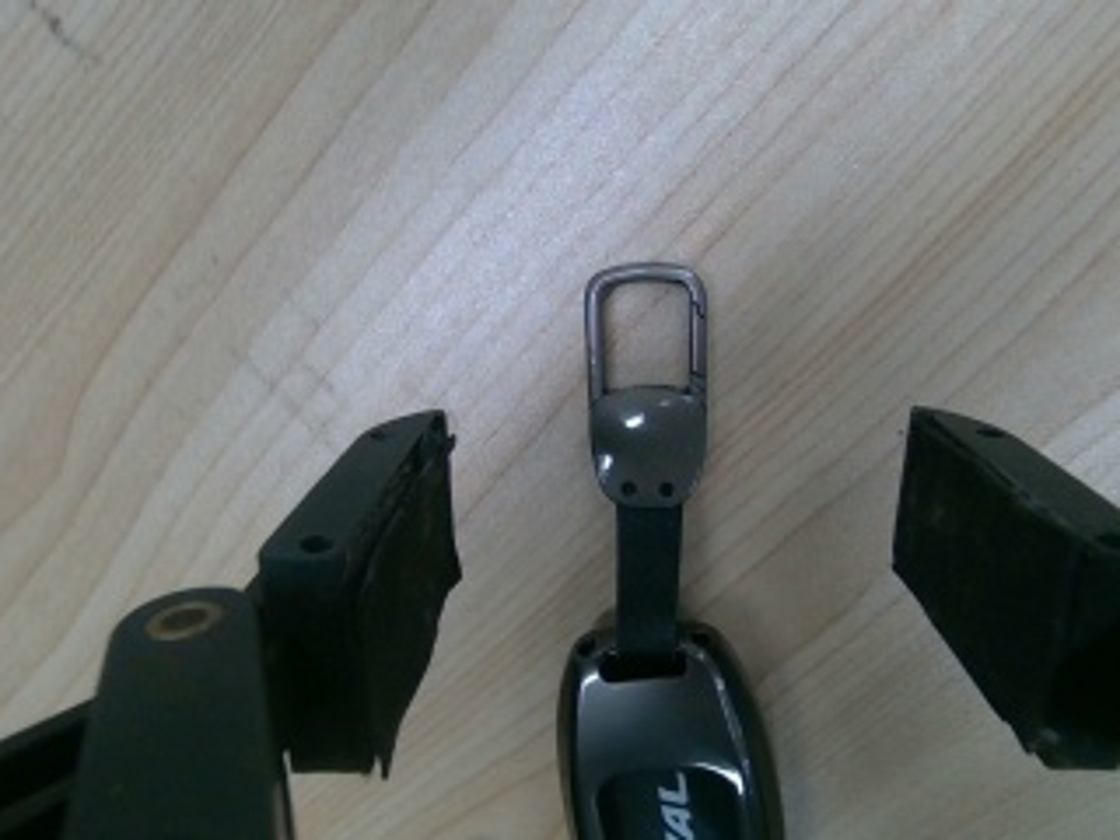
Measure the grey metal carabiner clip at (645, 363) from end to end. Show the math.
Actual size ≈ 4.2 cm
Endpoints: (645, 264), (645, 505)
Apparent size = 505 − 264 = 241 px
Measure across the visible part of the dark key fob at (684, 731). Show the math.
Actual size ≈ 3.6 cm
Endpoints: (561, 731), (761, 731)
Apparent size = 761 − 561 = 200 px
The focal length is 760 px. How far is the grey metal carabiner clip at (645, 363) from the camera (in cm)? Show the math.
Depth = focal length × actual size / apparent size = 760 × 4.2 / 241 = 13.2 cm
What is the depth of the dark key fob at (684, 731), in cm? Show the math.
Depth = focal length × actual size / apparent size = 760 × 3.6 / 200 = 13.7 cm
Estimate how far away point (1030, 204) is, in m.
0.126
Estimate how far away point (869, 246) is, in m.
0.130
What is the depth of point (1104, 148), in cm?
12.2
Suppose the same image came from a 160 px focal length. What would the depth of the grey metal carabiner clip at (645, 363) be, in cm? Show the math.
Depth = focal length × actual size / apparent size = 160 × 4.2 / 241 = 2.8 cm
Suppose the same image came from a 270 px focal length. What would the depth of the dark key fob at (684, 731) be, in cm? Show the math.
Depth = focal length × actual size / apparent size = 270 × 3.6 / 200 = 4.9 cm
